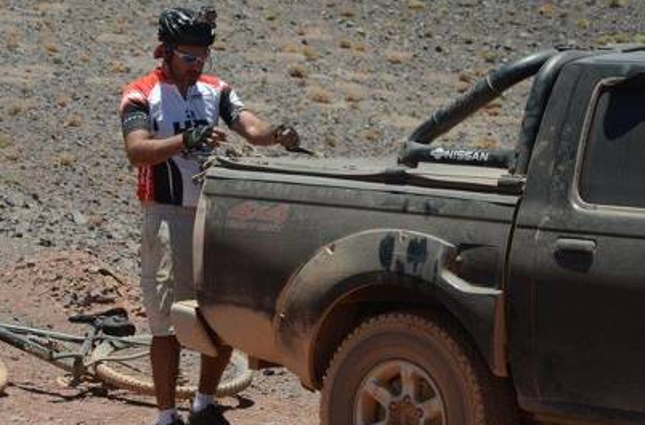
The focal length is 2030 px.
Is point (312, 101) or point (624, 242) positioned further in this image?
point (312, 101)

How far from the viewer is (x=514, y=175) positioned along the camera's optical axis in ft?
24.7

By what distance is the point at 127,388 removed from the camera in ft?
34.8

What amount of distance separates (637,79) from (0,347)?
17.8 ft

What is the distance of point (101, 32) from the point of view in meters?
34.0

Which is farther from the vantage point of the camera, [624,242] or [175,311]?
[175,311]

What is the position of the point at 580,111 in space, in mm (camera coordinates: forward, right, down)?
(7444, 942, -370)

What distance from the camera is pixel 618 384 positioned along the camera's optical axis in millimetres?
7205

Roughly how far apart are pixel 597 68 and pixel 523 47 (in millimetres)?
31307

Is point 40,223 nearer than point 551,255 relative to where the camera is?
No

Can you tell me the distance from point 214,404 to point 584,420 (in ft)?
9.26

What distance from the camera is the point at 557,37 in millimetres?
39488

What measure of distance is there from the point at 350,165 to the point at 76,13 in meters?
27.5

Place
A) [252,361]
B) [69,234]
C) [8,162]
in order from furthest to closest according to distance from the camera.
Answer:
1. [8,162]
2. [69,234]
3. [252,361]

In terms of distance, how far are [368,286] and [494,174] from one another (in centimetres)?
68

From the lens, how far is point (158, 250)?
366 inches

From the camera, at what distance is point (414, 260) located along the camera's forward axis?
763cm

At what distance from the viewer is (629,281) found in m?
7.11

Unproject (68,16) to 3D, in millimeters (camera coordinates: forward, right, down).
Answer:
(35064, -4414, -3398)

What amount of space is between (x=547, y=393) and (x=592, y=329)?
13.2 inches

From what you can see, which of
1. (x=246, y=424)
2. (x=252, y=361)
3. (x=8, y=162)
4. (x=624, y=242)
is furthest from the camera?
(x=8, y=162)

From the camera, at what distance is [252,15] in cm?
3761

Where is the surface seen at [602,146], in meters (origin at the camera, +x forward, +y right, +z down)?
(7.37, 1.01, -0.24)
